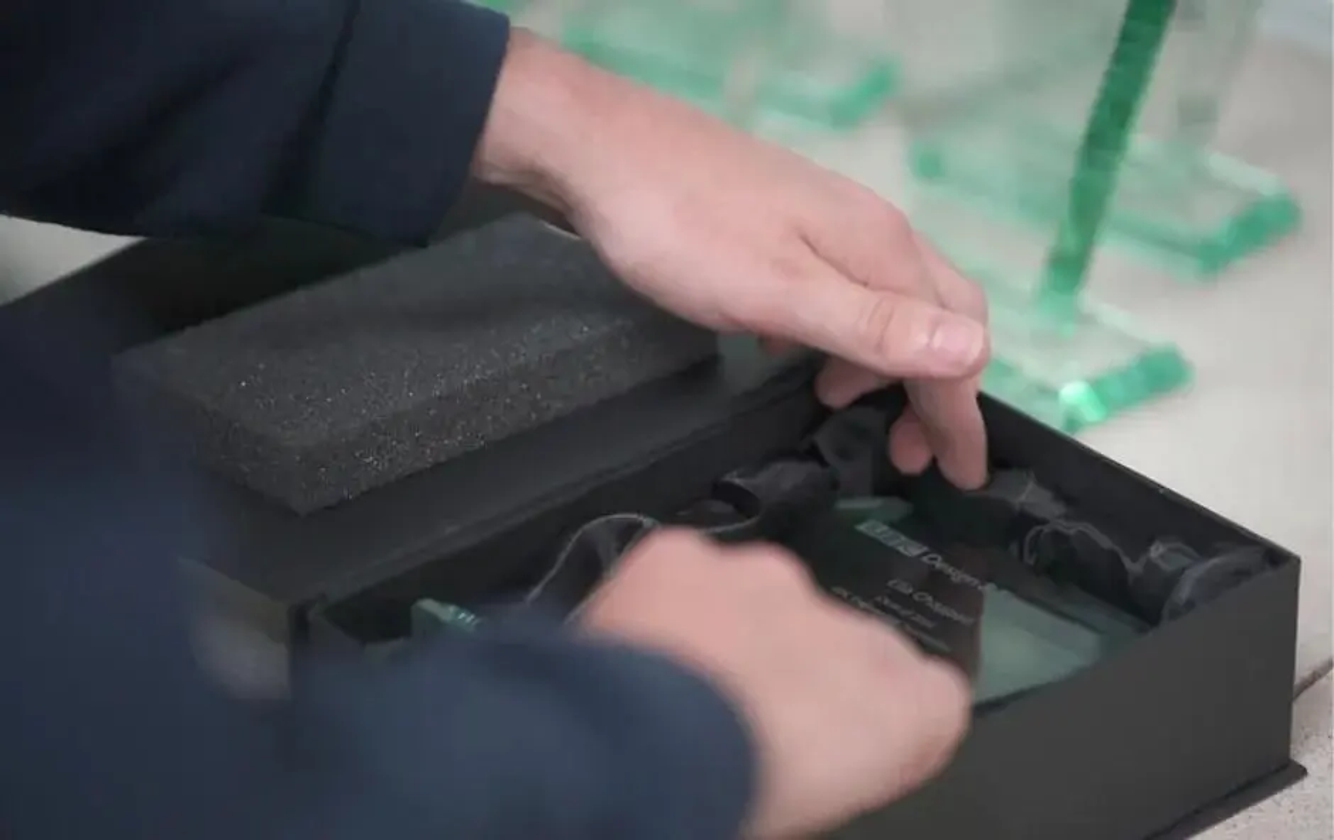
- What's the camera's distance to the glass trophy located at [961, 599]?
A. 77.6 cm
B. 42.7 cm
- A. 77.6 cm
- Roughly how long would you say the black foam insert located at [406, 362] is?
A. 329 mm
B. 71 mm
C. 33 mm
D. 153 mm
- D. 153 mm
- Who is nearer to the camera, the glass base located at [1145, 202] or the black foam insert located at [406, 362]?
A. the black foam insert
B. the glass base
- A. the black foam insert
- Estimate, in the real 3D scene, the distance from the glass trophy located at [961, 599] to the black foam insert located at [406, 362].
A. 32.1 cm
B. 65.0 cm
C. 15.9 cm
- C. 15.9 cm
